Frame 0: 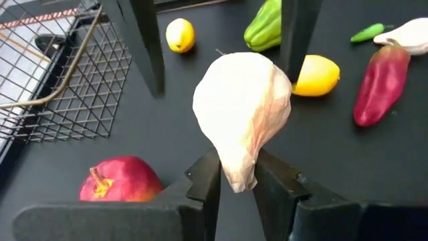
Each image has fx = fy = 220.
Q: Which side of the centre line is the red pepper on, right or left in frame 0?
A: right
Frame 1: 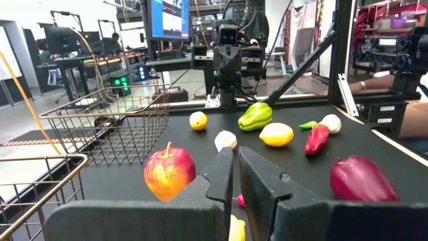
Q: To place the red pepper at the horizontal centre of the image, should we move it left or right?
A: left
